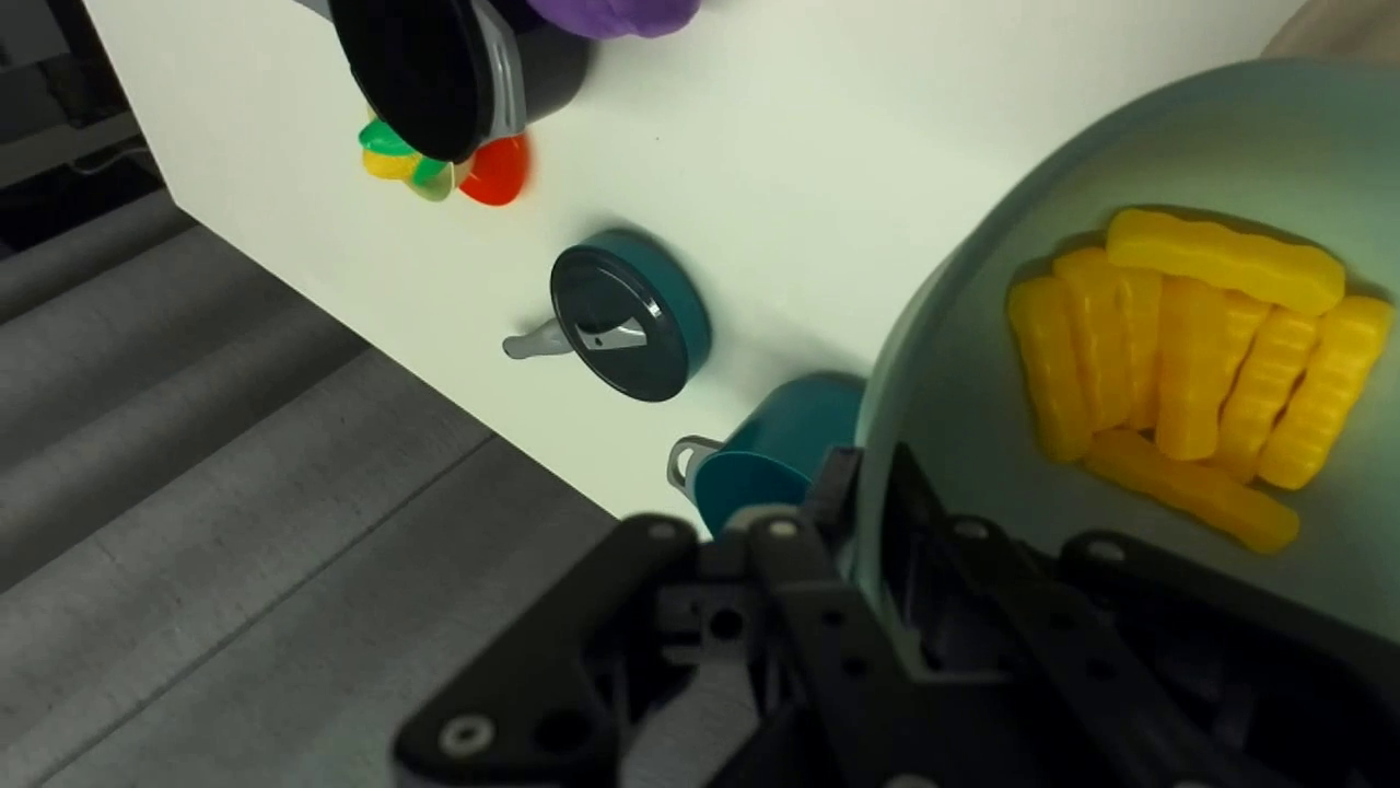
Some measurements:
Side to side, the width of the yellow fries seen at x=1188, y=367 is about 7.9 cm.
